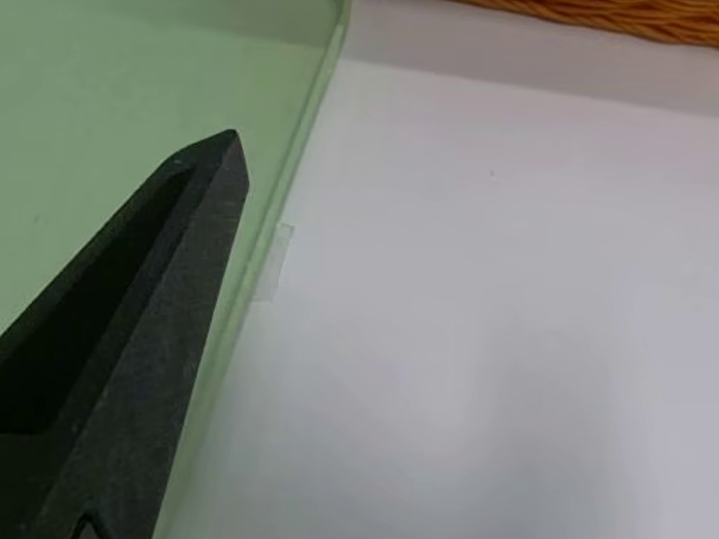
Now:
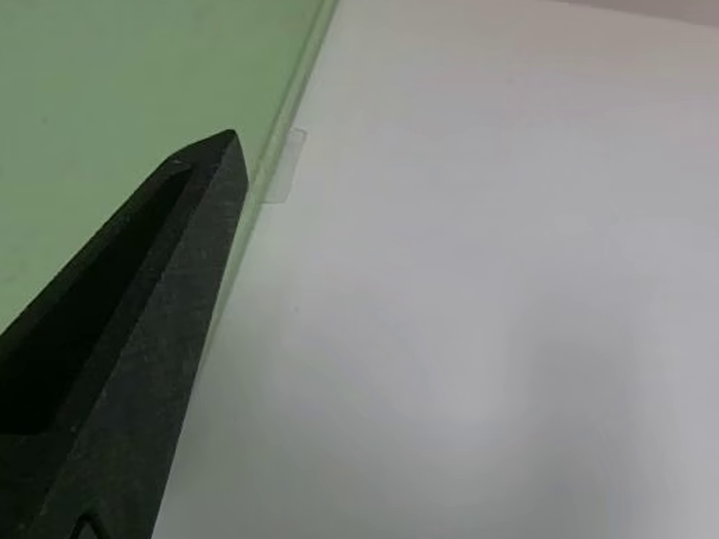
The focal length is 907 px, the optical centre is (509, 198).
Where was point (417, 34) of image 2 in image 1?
[402, 125]
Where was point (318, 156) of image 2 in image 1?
[305, 252]
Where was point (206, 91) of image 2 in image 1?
hidden
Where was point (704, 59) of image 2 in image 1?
[681, 146]
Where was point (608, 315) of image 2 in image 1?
[588, 410]
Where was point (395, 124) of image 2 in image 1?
[380, 218]
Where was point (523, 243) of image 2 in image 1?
[505, 337]
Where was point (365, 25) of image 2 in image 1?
[351, 117]
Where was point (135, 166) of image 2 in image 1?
hidden
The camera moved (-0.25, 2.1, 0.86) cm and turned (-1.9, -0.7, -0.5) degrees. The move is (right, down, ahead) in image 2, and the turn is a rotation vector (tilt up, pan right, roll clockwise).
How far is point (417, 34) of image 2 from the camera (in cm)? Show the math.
Match in image 1: (402, 125)
Lens distortion: small
Without the rotation = (402, 125) rotated by (1.9, 0.7, 0.5) degrees = (414, 94)
Disparity in y = 94 - 34 = 60 px
Pixels from centre = 94 - 198 = -104 px
Depth = (focal length * move down - pixels from centre * move ahead) / disparity = (907 * 2.1 - (-104) * 0.86) / 60 = (1904.7 - (-89.44)) / 60 = 1994.14 / 60 = 33.2 cm
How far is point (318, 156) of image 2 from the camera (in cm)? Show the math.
Match in image 1: (305, 252)
Lens distortion: small
Without the rotation = (305, 252) rotated by (1.9, 0.7, 0.5) degrees = (317, 220)
Disparity in y = 220 - 156 = 64 px
Pixels from centre = 220 - 198 = 22 px
Depth = (focal length * move down - pixels from centre * move ahead) / disparity = (907 * 2.1 - 22 * 0.86) / 64 = (1904.7 - 18.92) / 64 = 1885.78 / 64 = 29.5 cm
